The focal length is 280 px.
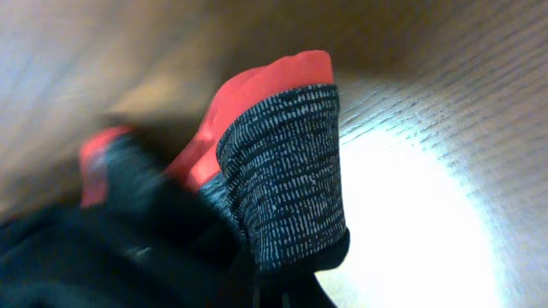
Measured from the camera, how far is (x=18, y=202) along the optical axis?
0.677 ft

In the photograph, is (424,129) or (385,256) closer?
(424,129)

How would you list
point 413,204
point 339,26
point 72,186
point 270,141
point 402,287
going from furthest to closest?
point 72,186, point 402,287, point 413,204, point 339,26, point 270,141

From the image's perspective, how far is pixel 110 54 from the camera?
0.130 meters

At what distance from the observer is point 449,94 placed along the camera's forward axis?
0.098 metres

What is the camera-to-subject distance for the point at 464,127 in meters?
0.101

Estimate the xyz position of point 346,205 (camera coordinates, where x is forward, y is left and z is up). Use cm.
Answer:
(12.9, -3.5, -2.5)

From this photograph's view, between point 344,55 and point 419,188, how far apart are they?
0.063 metres

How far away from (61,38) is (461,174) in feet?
0.624

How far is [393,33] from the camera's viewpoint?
0.095 m

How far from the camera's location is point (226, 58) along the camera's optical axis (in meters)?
0.116

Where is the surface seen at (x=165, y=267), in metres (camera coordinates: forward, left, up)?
(0.122, 0.047, -0.051)

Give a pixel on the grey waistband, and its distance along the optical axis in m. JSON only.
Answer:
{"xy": [282, 171], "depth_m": 0.071}

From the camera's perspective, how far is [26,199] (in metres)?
0.201

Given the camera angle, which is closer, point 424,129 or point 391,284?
point 424,129

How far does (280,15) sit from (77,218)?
0.473 ft

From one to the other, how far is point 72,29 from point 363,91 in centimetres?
13.6

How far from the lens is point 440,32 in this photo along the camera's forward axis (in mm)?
91
